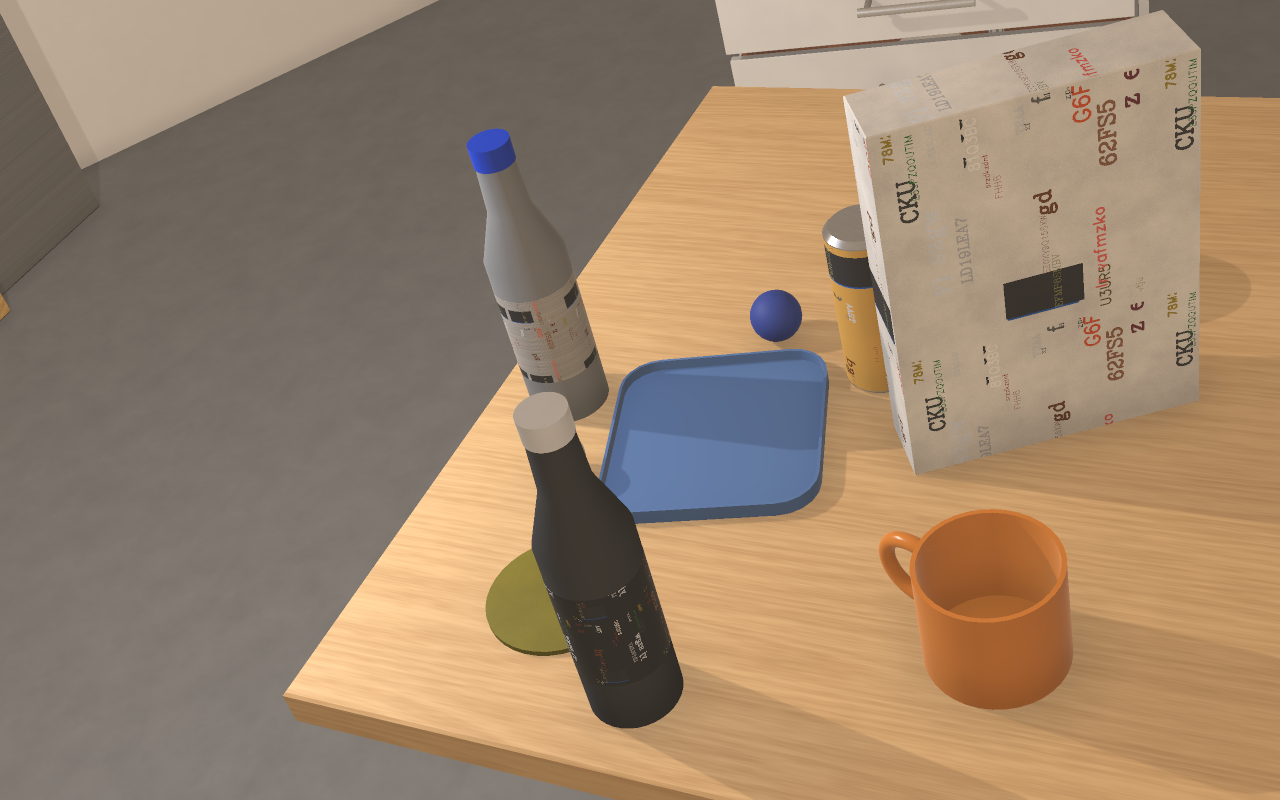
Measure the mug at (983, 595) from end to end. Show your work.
Physical size: about 11.4 cm
Edges: (962, 514), (1012, 707)
Size in the image = sqrt((1012 - 962)^2 + (707 - 514)^2) = 199 px
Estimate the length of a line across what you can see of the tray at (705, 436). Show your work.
Physical size: about 16.0 cm
Edges: (607, 442), (825, 429)
Size in the image = sqrt((825 - 607)^2 + (442 - 429)^2) = 218 px
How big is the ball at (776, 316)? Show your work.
Physical size: about 3.8 cm
Edges: (776, 290), (776, 341)
Size in the image = 341 - 290 = 51 px
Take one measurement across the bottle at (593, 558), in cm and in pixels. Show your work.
Physical size: about 5.8 cm
Edges: (542, 576), (640, 543)
Size in the image = sqrt((640 - 542)^2 + (576 - 543)^2) = 103 px
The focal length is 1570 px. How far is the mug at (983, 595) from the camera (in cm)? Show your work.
Depth = focal length * physical size / size in the image = 1570 * 11.4 / 199 = 89.9 cm
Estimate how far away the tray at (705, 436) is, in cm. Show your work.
Depth = focal length * physical size / size in the image = 1570 * 16.0 / 218 = 115.2 cm
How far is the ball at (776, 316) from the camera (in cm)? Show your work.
Depth = focal length * physical size / size in the image = 1570 * 3.8 / 51 = 117.0 cm
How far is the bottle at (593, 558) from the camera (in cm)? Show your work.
Depth = focal length * physical size / size in the image = 1570 * 5.8 / 103 = 88.4 cm
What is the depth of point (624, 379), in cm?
119.1
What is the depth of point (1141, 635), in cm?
91.8
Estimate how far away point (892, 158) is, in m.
0.904
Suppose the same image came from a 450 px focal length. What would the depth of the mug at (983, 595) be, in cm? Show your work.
Depth = focal length * physical size / size in the image = 450 * 11.4 / 199 = 25.8 cm
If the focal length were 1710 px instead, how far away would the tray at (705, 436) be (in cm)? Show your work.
Depth = focal length * physical size / size in the image = 1710 * 16.0 / 218 = 125.5 cm
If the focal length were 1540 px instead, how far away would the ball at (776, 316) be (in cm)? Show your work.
Depth = focal length * physical size / size in the image = 1540 * 3.8 / 51 = 114.7 cm
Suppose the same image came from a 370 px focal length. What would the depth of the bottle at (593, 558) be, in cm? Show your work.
Depth = focal length * physical size / size in the image = 370 * 5.8 / 103 = 20.8 cm
